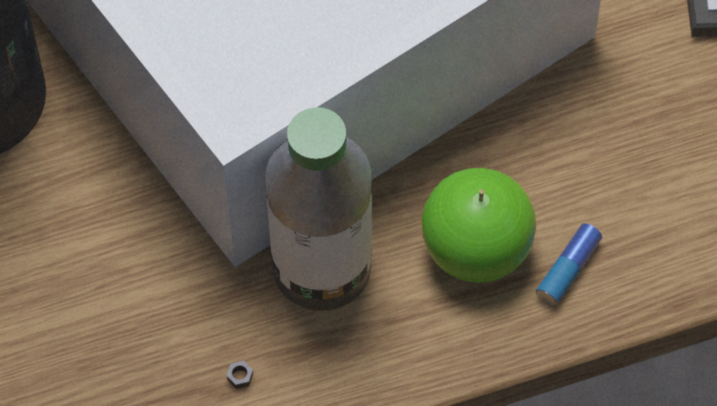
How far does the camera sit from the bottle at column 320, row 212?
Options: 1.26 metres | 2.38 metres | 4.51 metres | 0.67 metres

1.26 metres

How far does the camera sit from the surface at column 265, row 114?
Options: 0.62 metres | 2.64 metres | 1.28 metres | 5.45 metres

1.28 metres

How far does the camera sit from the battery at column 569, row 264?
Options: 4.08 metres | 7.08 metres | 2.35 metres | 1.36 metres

1.36 metres

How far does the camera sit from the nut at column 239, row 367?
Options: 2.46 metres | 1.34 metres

1.34 metres

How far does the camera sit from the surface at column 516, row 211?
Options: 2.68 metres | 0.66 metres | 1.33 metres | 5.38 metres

1.33 metres

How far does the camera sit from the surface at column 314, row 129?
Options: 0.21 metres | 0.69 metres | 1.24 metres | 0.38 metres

1.24 metres

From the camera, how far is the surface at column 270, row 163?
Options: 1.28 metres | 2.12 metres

1.28 metres

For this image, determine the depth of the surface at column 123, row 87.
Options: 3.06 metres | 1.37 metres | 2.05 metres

1.37 metres

